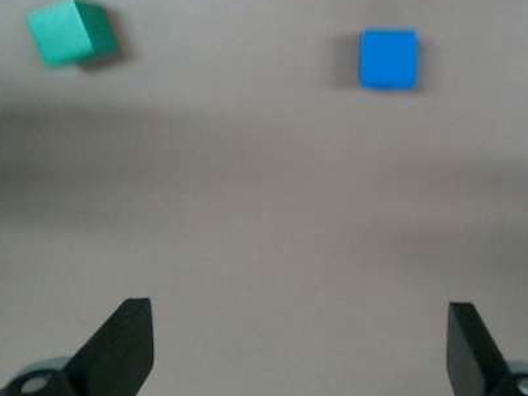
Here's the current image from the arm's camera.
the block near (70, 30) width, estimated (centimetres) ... 6.4
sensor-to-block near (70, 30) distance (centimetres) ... 44.2
